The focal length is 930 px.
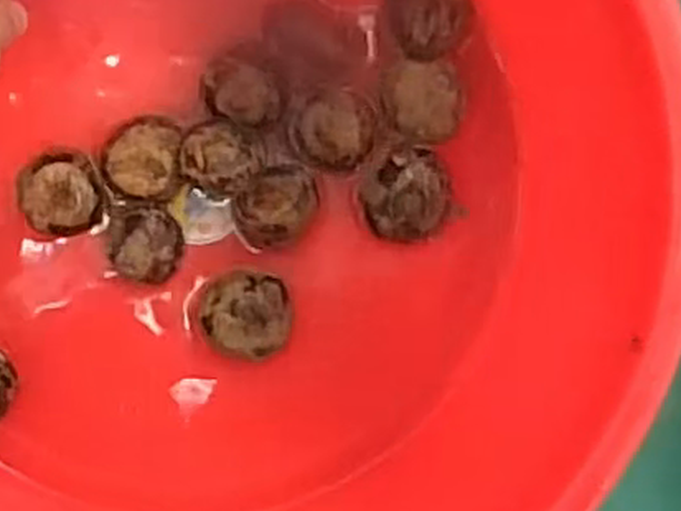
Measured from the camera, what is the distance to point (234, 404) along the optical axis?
19.64 inches

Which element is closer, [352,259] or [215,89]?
[215,89]

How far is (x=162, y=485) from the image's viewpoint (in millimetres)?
486

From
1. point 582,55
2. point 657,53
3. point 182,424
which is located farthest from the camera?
point 182,424

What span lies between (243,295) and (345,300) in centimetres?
7.1

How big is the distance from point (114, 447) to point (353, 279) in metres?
0.154

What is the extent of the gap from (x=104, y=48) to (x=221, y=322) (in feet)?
0.497

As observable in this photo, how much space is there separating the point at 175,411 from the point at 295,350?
0.072 m

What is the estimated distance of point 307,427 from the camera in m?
0.497

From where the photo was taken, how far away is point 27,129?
1.496 ft

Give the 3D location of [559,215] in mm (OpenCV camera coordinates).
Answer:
(96, -18, 422)

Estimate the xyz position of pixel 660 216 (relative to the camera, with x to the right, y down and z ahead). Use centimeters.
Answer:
(12.3, -1.5, 37.4)

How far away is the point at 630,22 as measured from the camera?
367 millimetres

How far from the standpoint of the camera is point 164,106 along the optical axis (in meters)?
0.483

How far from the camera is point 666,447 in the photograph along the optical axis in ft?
1.775

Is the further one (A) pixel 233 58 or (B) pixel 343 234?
(B) pixel 343 234

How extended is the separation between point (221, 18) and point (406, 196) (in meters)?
0.134

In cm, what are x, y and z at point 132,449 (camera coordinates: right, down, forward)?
(-11.0, 10.2, 48.5)

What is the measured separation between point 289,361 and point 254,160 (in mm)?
127

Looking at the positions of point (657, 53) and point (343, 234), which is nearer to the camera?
point (657, 53)

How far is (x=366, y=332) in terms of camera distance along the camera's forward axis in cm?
49.8

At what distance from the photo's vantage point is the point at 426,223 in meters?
0.457

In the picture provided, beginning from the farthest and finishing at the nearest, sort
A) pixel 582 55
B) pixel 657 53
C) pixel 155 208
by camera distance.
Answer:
pixel 155 208
pixel 582 55
pixel 657 53
